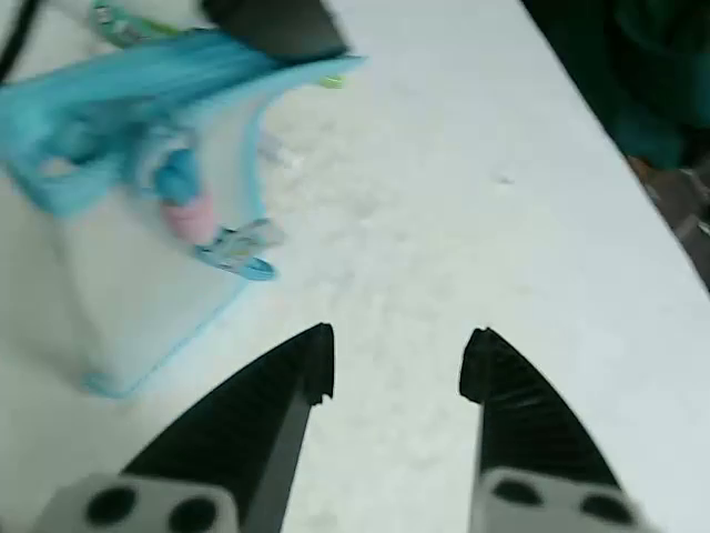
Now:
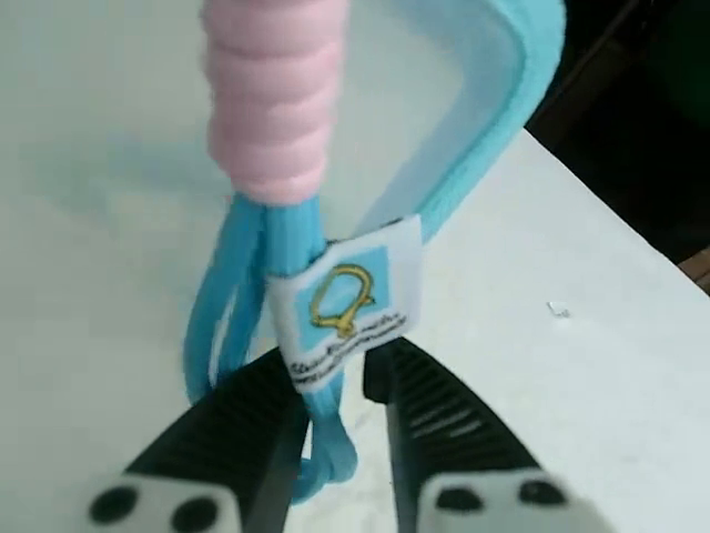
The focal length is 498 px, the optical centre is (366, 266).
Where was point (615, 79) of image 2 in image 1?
out of view
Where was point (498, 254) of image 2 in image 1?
[468, 126]
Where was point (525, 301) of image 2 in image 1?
[479, 167]
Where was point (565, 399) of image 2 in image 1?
[486, 242]
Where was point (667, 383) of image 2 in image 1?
[572, 242]
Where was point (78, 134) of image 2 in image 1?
out of view
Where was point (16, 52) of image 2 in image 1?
out of view
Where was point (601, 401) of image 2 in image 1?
[514, 247]
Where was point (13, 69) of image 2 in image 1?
out of view
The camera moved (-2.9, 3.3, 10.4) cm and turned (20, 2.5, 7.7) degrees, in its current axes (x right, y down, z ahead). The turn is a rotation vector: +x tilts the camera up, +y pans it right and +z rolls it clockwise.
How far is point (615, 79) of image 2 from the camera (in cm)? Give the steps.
Same point in image 1: out of view, so can't triangulate
Estimated depth: about 72.4 cm
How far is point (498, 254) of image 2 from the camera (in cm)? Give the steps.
Same point in image 1: (468, 126)
Lens distortion: small
Corrected for the turn = (468, 126) rotated by (-20, -2.5, -7.7) degrees = (435, 293)
Disparity in x = 435 - 498 = -63 px
Pixels from centre = 435 - 366 = 69 px
Depth = (focal length * move right - pixels from centre * move ahead) / disparity = (498 * (-2.9) - 69 * 10.4) / (-63) = (-1444.2 - 717.6) / (-63) = -2161.8 / (-63) = 34.3 cm
